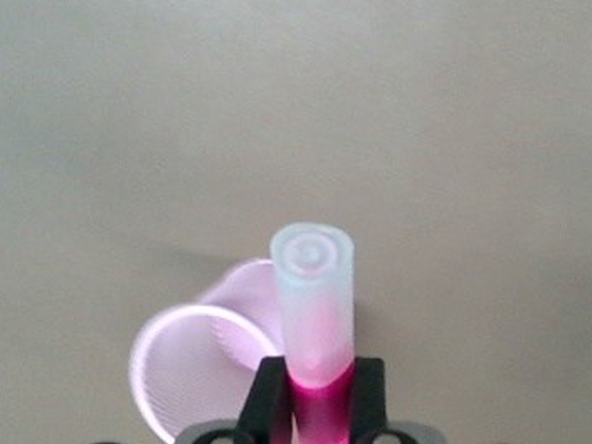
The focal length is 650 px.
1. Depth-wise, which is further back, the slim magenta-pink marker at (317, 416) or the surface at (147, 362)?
I think the surface at (147, 362).
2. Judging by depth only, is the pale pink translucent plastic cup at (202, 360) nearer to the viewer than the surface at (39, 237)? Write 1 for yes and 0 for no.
1
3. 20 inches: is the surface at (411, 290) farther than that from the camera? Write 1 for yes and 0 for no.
0
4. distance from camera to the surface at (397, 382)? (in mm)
The camera is 422 millimetres from the surface at (397, 382).
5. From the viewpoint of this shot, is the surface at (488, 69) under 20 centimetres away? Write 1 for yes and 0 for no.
0
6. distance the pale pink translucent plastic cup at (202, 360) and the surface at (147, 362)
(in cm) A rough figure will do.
They're about 5 centimetres apart.
